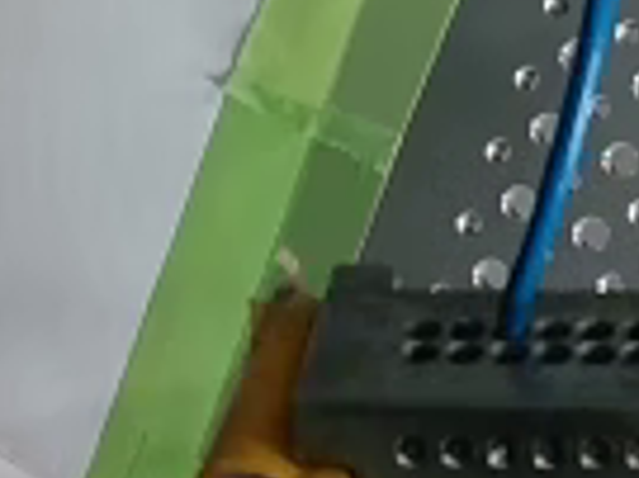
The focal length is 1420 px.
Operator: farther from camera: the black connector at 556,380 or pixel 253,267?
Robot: pixel 253,267
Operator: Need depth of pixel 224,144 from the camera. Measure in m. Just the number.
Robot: 0.386
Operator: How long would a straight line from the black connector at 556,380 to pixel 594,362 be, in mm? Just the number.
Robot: 5
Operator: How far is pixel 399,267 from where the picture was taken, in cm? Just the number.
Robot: 37.0
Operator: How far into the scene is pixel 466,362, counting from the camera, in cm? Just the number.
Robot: 11.8
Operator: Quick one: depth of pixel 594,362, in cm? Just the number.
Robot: 11.7
